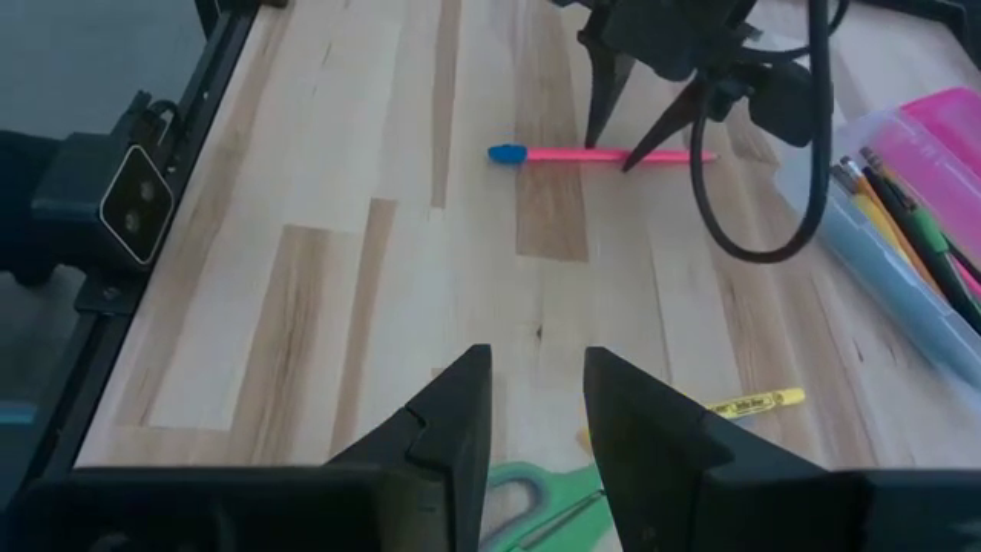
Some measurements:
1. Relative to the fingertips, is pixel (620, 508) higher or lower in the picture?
lower
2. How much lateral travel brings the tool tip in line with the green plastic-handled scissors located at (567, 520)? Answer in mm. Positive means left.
-23
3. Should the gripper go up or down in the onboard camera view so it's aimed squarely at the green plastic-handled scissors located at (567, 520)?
down
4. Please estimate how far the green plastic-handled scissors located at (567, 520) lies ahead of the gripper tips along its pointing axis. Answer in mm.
74
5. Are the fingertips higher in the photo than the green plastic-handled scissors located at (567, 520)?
yes
